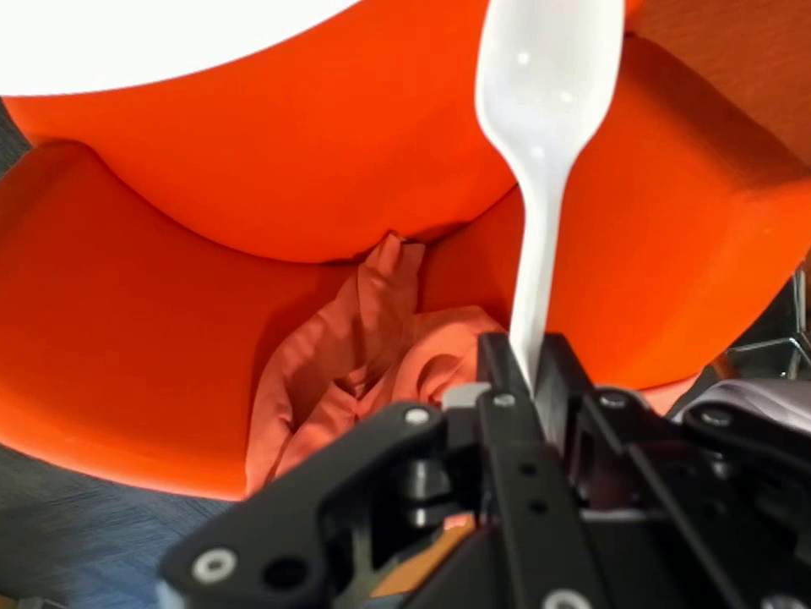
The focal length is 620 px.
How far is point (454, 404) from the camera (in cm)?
14.2
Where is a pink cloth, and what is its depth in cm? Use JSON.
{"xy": [369, 355], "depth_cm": 92.4}
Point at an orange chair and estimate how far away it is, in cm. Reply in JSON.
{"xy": [115, 329], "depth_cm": 76.3}
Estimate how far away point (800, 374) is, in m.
2.256
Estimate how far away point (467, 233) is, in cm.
98.6
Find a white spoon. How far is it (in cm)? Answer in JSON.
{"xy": [549, 85], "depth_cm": 17.9}
